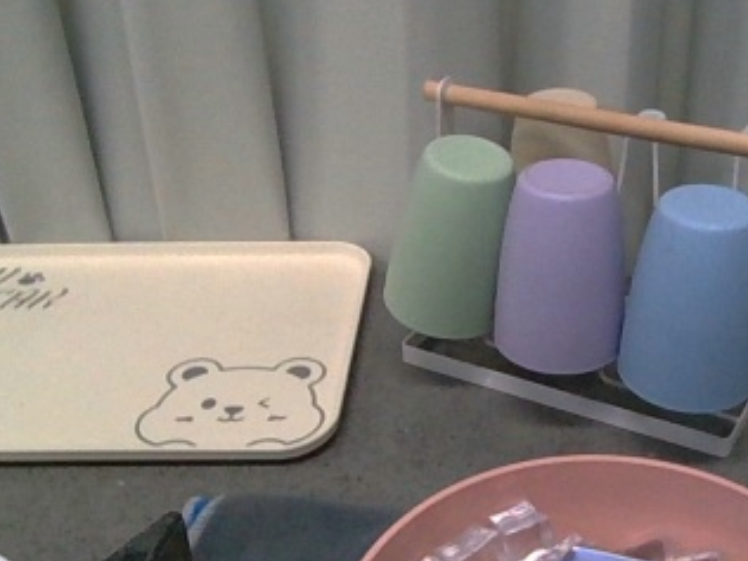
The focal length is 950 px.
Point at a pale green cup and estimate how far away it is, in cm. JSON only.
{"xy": [441, 278], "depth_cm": 56.2}
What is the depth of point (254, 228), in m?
0.767
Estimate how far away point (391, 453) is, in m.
0.572
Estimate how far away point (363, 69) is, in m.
0.686
